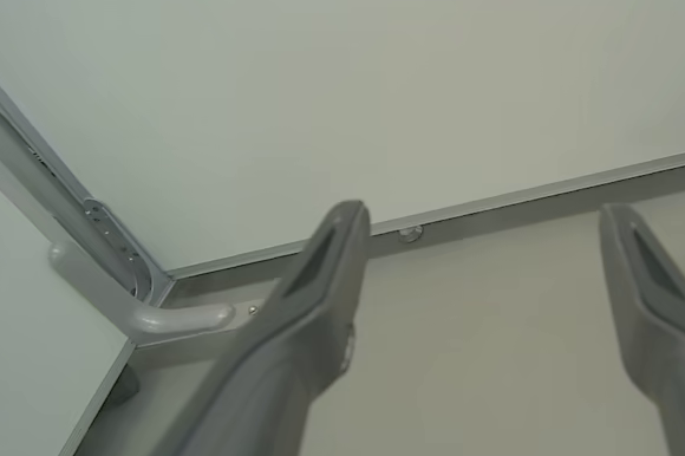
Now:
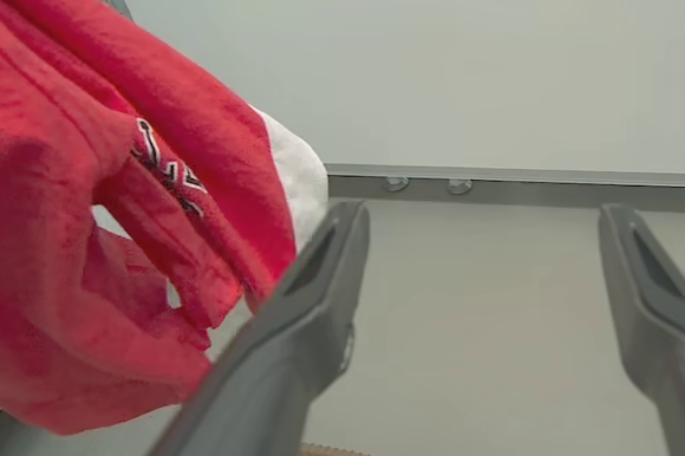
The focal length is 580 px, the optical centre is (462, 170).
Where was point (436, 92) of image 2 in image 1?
[360, 150]
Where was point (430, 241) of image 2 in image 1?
[392, 289]
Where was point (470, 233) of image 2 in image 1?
[428, 272]
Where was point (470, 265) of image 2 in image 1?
[434, 302]
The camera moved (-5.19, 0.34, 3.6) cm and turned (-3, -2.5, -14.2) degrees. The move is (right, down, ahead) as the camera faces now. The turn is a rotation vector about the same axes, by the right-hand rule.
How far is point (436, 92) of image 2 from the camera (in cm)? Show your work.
Same point in image 1: (360, 150)
Lens distortion: small
With the camera's turn undone = (360, 150) rotated by (3, 2.5, 14.2) degrees = (397, 99)
Disparity in x = 397 - 436 = -39 px
Pixels from centre = 397 - 462 = -65 px
Depth = (focal length × move right - pixels from centre × move ahead) / disparity = (580 × (-5.19) - (-65) × 3.6) / (-39) = (-3010.2 - (-234)) / (-39) = -2776.2 / (-39) = 71.2 cm
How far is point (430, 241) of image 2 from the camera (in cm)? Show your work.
Same point in image 1: (392, 289)
Lens distortion: small
With the camera's turn undone = (392, 289) rotated by (3, 2.5, 14.2) degrees = (395, 240)
Disparity in x = 395 - 430 = -35 px
Pixels from centre = 395 - 462 = -67 px
Depth = (focal length × move right - pixels from centre × move ahead) / disparity = (580 × (-5.19) - (-67) × 3.6) / (-35) = (-3010.2 - (-241.2)) / (-35) = -2769 / (-35) = 79.1 cm
